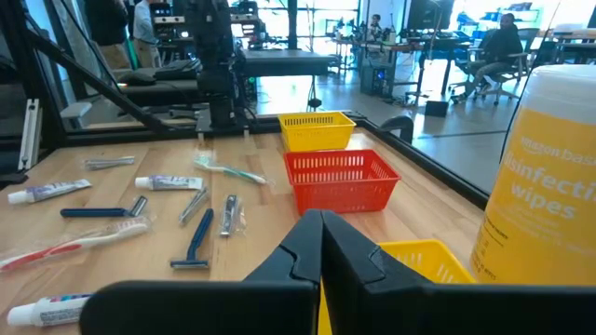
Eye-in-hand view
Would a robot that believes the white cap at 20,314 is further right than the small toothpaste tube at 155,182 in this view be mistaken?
yes
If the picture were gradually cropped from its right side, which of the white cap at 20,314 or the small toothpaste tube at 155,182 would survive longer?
the white cap
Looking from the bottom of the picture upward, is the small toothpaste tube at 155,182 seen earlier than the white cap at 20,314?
no
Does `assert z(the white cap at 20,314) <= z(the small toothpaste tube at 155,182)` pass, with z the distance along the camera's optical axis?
yes
